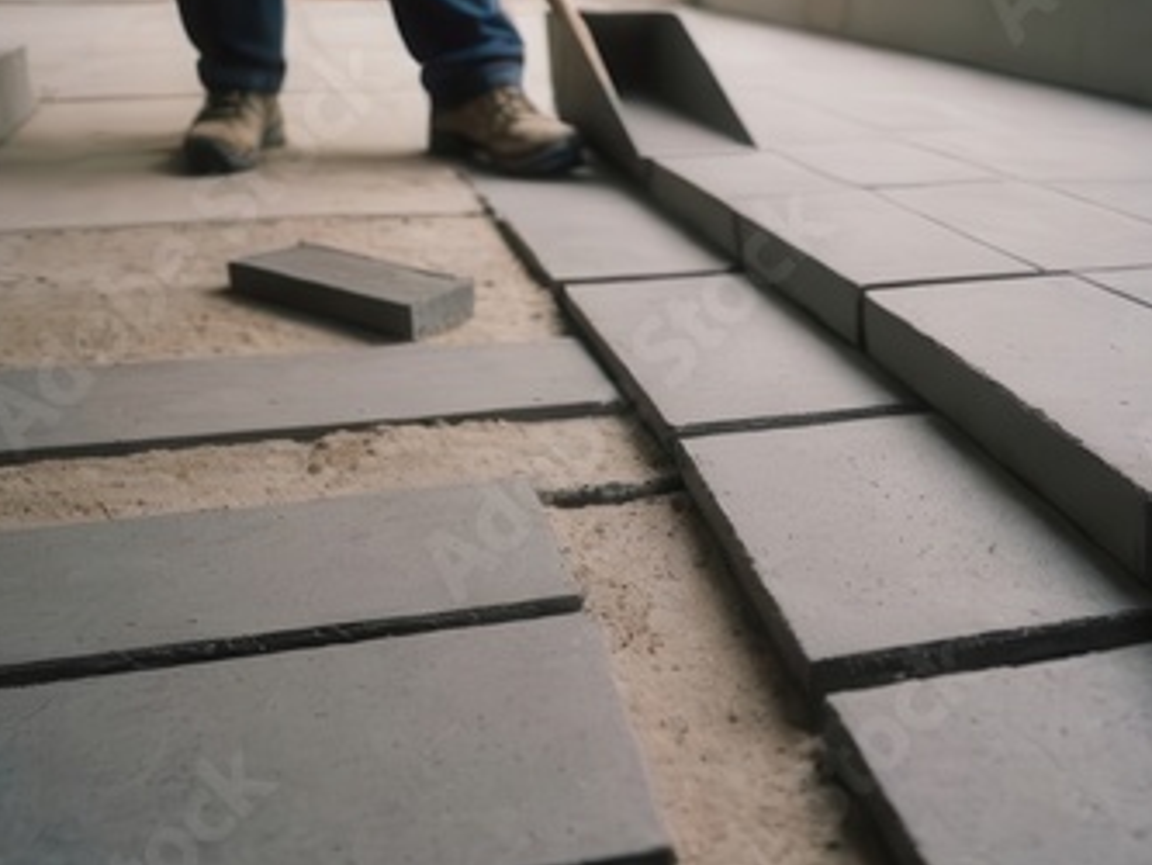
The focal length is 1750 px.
distance the work boot seen at (506, 136) and the gray paving slab seen at (1136, 403)
(in meters) 1.49 metres
